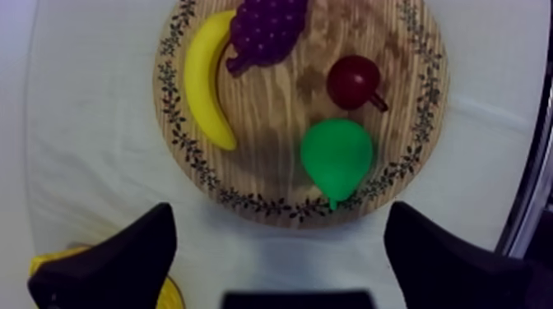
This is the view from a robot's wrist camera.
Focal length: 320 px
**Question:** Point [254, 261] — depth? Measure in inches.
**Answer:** 15.4

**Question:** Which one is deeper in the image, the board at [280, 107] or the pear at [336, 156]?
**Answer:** board

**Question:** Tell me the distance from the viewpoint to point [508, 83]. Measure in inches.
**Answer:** 11.4

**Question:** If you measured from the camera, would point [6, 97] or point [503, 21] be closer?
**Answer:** point [503, 21]

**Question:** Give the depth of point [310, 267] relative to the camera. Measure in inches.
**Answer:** 14.9

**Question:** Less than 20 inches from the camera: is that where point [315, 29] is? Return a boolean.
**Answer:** True

